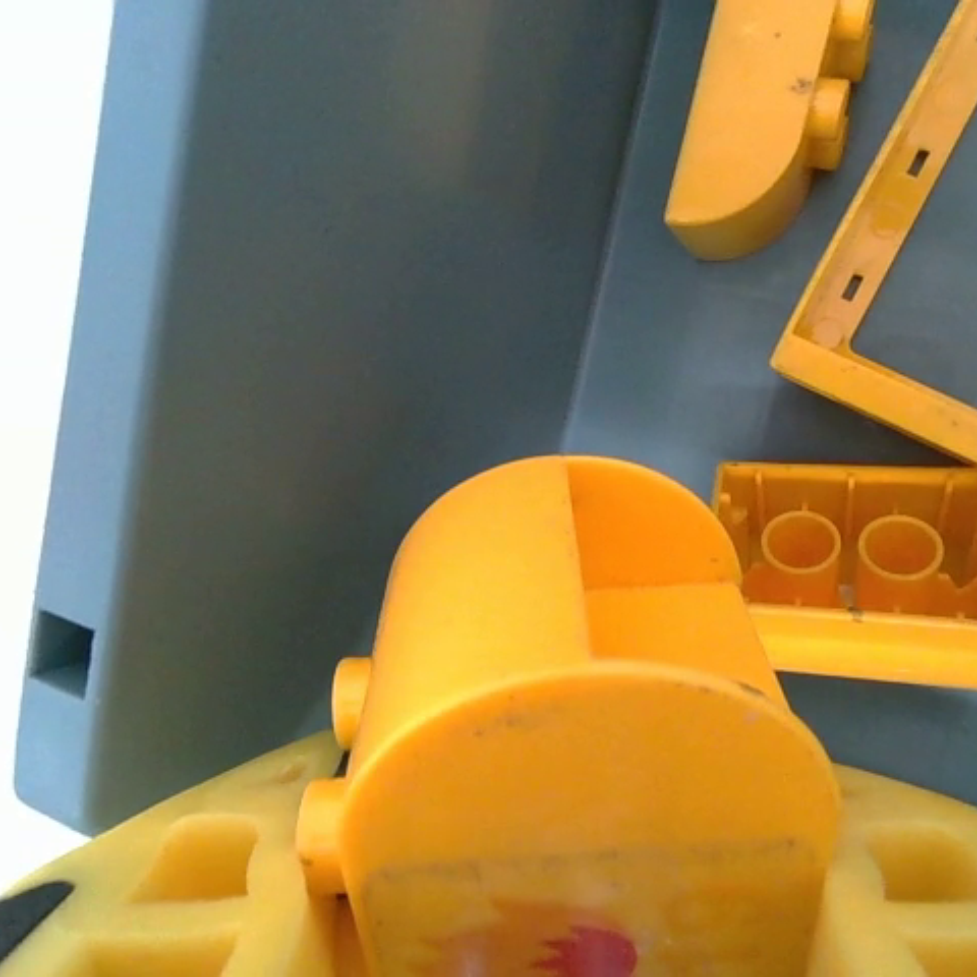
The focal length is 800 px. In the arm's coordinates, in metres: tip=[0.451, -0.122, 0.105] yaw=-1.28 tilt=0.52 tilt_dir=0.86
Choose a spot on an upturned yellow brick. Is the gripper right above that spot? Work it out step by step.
Upturned yellow brick: at (868, 581)
Where the gripper would land: (566, 793)
Offset right in the picture ≈ 0.036 m
Offset up in the picture ≈ 0.019 m
Picture right, in the arm's axes = (cos(yaw), sin(yaw)) = (cos(-1.28), sin(-1.28)) = (0.287, -0.958)
Picture up, in the arm's axes = (-sin(yaw), cos(yaw)) = (0.958, 0.287)
Move = offset right × picture right + offset up × picture up = 0.036 × (0.287, -0.958) + 0.019 × (0.958, 0.287) = (0.029, -0.029) m
Target = tip + move = (0.451, -0.122) + (0.029, -0.029) = (0.480, -0.151) m
Length of the move = √(0.029² + (-0.029)²) = 0.041 m
Lined up (within 0.02 m)? 0.041 ≥ 0.02, so no
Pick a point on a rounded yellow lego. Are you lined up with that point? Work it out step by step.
Rounded yellow lego: at (572, 713)
Where the gripper would land: (566, 793)
Offset right in the picture ≈ 0.010 m
Offset up in the picture ≈ 0.020 m
Picture right, in the arm's axes = (cos(yaw), sin(yaw)) = (cos(-1.28), sin(-1.28)) = (0.287, -0.958)
Picture up, in the arm's axes = (-sin(yaw), cos(yaw)) = (0.958, 0.287)
Move = offset right × picture right + offset up × picture up = 0.010 × (0.287, -0.958) + 0.020 × (0.958, 0.287) = (0.022, -0.004) m
Target = tip + move = (0.451, -0.122) + (0.022, -0.004) = (0.473, -0.126) m
Length of the move = √(0.022² + (-0.004)²) = 0.022 m
Lined up (within 0.02 m)? 0.022 ≥ 0.02, so no
